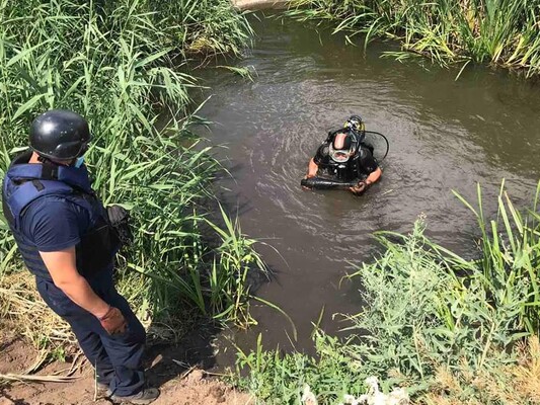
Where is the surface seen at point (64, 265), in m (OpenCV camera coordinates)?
(-0.86, 0.26, 2.26)

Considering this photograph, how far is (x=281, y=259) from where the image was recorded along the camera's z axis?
450 centimetres

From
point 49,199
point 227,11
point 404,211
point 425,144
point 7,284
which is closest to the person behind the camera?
point 49,199

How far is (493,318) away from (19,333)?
8.98ft

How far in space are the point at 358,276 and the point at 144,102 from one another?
8.35 ft

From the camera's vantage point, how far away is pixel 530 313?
9.57ft

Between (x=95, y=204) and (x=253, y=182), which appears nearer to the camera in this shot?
(x=95, y=204)

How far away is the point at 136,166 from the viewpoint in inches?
140

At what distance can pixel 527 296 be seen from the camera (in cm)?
255

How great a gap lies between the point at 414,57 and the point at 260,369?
21.1 ft

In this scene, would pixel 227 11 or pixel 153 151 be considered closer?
pixel 153 151

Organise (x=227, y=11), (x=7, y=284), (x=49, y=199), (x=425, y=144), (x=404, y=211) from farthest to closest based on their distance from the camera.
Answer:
(x=227, y=11), (x=425, y=144), (x=404, y=211), (x=7, y=284), (x=49, y=199)

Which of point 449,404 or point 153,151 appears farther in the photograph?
point 153,151

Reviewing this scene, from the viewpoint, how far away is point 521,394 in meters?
2.35

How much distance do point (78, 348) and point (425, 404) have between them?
80.9 inches

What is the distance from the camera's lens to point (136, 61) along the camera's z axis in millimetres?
4481

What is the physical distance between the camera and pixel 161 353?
348 cm

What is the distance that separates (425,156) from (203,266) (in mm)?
3131

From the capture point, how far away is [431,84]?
24.9 ft

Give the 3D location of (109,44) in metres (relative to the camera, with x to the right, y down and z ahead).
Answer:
(-1.60, -1.58, 5.42)

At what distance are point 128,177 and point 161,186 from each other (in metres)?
0.22

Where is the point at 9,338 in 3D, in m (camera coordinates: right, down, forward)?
(-1.60, 0.84, 3.34)

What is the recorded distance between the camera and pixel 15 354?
326cm
